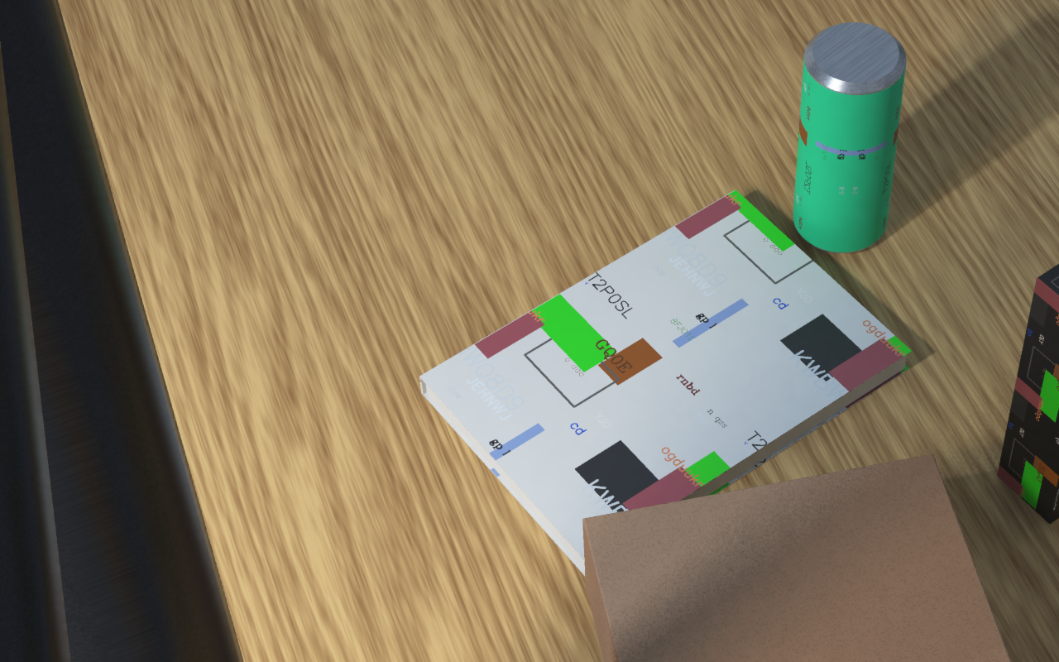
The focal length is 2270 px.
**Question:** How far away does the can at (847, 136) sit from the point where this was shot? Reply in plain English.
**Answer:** The estimated depth of the can at (847, 136) from the camera is 3.9 feet.

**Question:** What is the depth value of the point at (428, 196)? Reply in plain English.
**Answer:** The camera depth at the point at (428, 196) is 4.3 feet.

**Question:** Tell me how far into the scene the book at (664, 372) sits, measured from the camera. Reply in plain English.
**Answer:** In this image, the depth of the book at (664, 372) is roughly 4.0 feet.

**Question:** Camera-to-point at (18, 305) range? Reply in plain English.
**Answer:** The point at (18, 305) has a depth from the camera of 1.7 feet.

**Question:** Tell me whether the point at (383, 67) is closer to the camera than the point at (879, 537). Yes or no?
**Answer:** no

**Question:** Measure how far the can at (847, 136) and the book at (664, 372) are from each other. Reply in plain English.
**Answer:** The 3D distance between the can at (847, 136) and the book at (664, 372) comes to 0.5 feet.

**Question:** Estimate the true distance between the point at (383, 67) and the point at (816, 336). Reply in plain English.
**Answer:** Going straight from the point at (383, 67) to the point at (816, 336) covers 1.1 feet.

